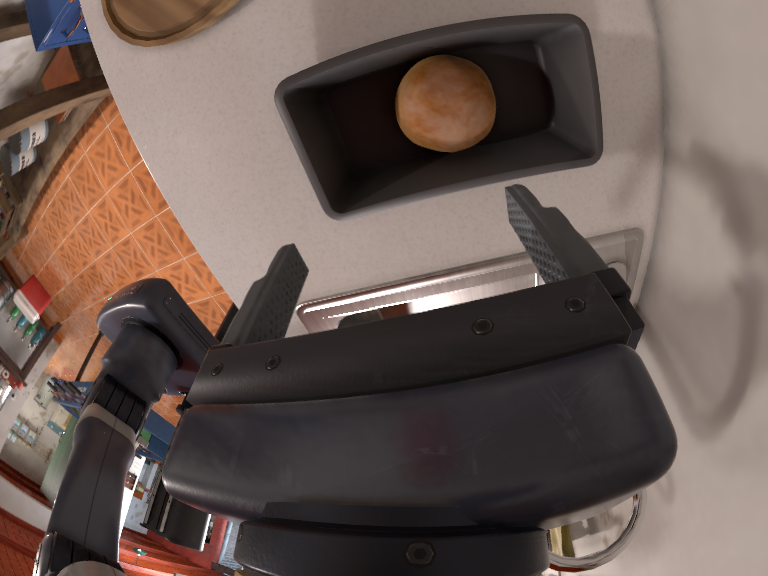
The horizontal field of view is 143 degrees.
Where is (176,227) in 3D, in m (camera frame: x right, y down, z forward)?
(-1.115, -0.325, 1.377)

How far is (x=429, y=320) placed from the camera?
0.220ft

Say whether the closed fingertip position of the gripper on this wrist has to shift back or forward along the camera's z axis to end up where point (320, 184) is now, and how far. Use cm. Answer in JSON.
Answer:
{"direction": "forward", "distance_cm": 8.4}

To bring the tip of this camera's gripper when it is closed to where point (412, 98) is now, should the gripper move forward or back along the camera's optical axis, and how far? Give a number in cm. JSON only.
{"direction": "forward", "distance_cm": 5.4}

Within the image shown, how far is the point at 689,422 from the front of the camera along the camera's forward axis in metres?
0.242

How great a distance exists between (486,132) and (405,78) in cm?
8.1

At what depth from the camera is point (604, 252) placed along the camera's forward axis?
0.334m

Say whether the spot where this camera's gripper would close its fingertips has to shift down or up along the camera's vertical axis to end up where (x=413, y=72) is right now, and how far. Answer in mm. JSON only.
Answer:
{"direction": "up", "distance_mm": 143}

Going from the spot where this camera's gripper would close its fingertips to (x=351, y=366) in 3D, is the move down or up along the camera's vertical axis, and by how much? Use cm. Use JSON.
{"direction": "down", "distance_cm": 4.6}

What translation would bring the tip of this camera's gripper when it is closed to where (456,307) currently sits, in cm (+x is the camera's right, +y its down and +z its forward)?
(0.9, 3.4, -8.6)

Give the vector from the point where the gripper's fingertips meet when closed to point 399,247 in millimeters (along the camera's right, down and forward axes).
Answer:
(10, -18, 201)

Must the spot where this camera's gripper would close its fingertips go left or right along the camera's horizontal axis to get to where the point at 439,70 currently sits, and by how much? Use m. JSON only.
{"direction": "right", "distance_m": 0.035}

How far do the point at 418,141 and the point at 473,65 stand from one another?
0.274ft

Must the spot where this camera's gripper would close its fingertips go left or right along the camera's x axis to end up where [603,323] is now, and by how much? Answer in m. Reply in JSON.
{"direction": "right", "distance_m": 0.036}

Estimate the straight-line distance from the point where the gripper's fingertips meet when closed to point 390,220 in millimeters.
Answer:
185

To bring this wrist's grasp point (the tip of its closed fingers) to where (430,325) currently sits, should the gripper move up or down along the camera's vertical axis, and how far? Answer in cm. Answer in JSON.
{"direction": "down", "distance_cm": 3.7}

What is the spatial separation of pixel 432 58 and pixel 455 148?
3.17 inches

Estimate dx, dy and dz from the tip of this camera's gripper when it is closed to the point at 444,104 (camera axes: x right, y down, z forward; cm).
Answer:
(3.8, -10.9, 4.9)

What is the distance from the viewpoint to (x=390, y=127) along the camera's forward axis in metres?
0.266

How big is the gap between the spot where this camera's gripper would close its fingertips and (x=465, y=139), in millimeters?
129
